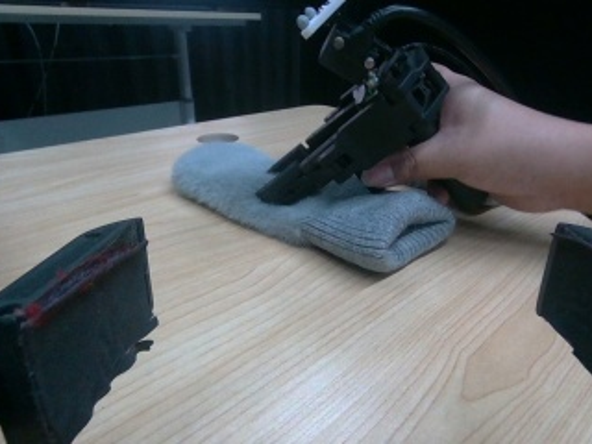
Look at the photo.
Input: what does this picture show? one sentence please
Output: a hand is holding a black gripper device against a fuzzy grey knit item on a wooden table.
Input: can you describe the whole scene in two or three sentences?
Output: a light wood-grain table fills most of the view, with a soft grey item that has a ribbed cuff lying on it. a person's hand reaches in from the right holding a black mechanical gripper over it, and two dark gripper fingers show at the left and right edges. behind the table it's mostly dark, with another table off to the left.
Input: How far away from the viewer does the mitten seen at x=322, y=209 sit?
Output: ~258 mm
Input: Let me know the depth of pixel x=324, y=335.
Output: ~189 mm
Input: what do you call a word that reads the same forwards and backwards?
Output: it's called a palindrome.
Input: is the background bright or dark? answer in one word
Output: dark
Input: What distance separates pixel x=197, y=126 from the camera?
Output: ~548 mm
